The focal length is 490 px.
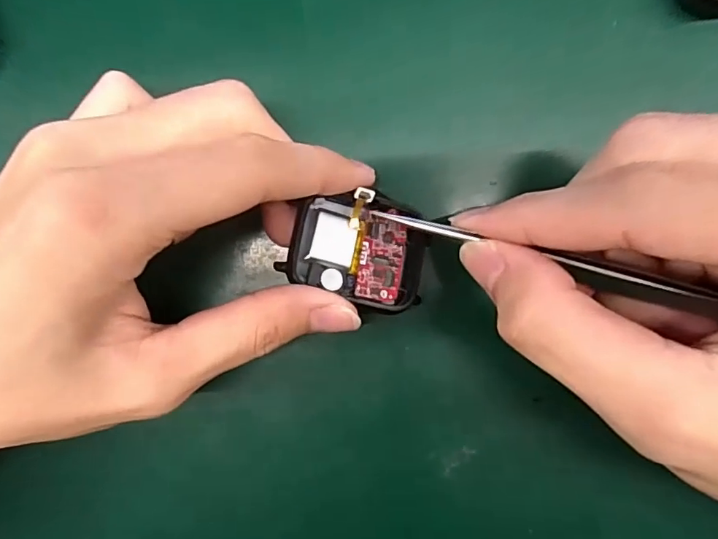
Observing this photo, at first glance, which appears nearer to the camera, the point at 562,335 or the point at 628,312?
the point at 562,335

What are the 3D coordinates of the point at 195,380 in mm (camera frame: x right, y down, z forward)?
(-48, 33, 134)

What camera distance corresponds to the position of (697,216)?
4.62 inches

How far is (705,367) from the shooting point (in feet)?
0.409

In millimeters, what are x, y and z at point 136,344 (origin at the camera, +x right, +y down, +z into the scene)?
(-63, 21, 128)

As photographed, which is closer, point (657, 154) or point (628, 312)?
point (657, 154)

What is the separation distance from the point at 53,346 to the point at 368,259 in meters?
0.098

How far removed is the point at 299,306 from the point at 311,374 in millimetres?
49

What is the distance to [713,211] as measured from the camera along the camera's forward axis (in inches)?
4.57

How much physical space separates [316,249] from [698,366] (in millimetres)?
100

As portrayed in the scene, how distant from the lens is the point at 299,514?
18.8 centimetres

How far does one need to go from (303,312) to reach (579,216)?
7.5cm

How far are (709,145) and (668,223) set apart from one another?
2.3 cm

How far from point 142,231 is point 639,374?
120 millimetres

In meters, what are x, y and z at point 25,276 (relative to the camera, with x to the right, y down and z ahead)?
(-0.077, 0.001, 0.101)

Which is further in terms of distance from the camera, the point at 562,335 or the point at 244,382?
the point at 244,382

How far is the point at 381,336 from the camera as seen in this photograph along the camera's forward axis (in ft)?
0.599

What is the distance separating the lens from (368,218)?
16.6 cm

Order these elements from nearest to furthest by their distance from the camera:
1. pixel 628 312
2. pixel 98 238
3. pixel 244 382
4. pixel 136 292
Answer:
pixel 98 238 → pixel 136 292 → pixel 628 312 → pixel 244 382

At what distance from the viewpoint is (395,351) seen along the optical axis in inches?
7.22

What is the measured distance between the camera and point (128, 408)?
0.127m

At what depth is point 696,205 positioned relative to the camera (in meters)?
0.118

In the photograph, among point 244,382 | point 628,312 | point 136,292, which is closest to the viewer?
point 136,292
